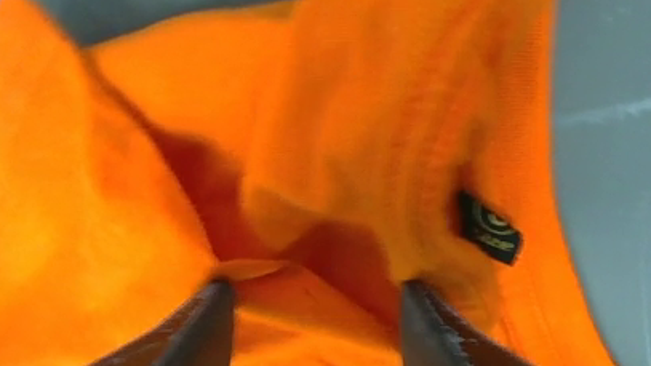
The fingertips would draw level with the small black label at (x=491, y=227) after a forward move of 1.6 centimetres.
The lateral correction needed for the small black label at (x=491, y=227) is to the right.
